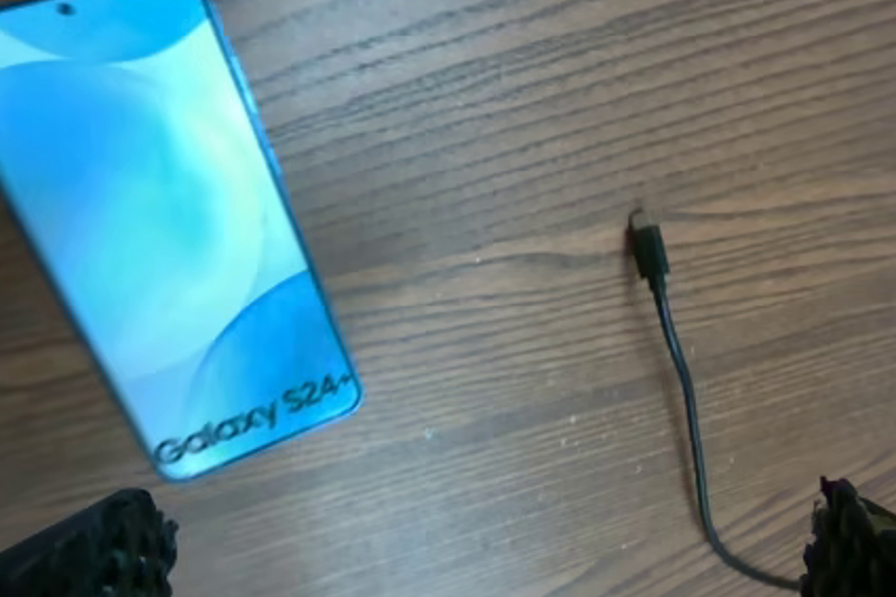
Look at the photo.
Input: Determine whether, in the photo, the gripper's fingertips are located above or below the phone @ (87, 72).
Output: below
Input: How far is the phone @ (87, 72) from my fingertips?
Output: 18.0 centimeters
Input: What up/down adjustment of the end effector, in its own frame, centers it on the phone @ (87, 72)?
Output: up by 4.0 centimeters
